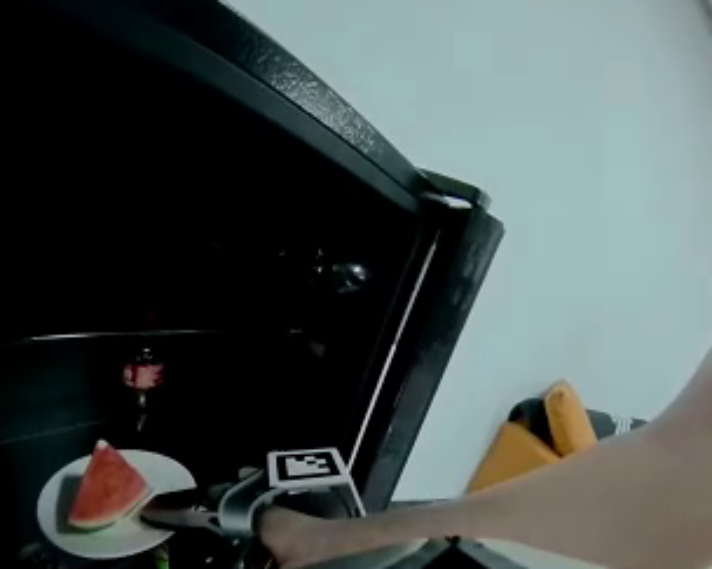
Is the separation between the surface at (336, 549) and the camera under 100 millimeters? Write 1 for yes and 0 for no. 0
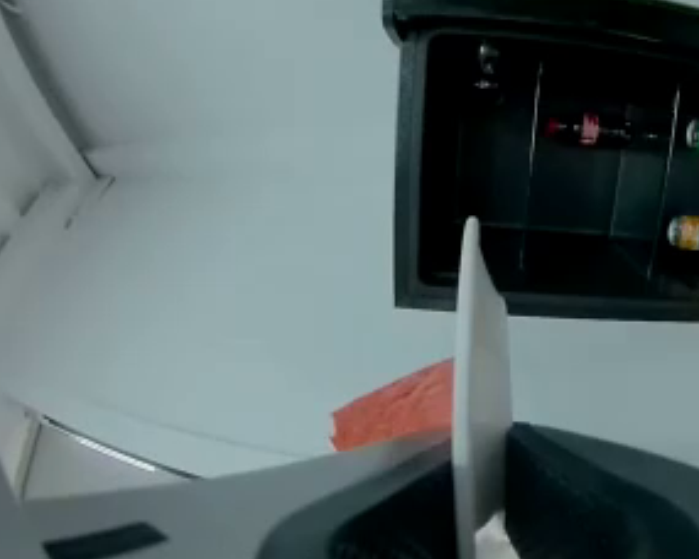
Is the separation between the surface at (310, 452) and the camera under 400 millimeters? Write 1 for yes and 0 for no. 0
